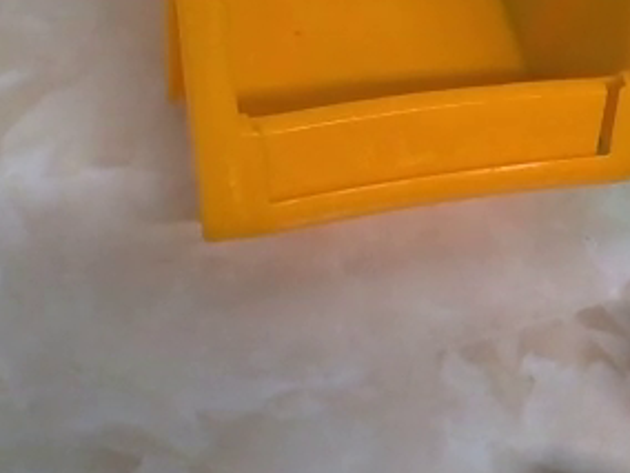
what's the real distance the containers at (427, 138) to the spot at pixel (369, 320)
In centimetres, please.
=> 5.2 cm
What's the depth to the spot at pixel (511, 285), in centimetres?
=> 24.0 cm
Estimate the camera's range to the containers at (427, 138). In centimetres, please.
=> 20.6 cm
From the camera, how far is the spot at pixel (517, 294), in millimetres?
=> 239 mm
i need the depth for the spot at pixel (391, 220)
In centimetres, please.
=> 24.2 cm
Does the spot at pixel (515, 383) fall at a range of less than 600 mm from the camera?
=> yes
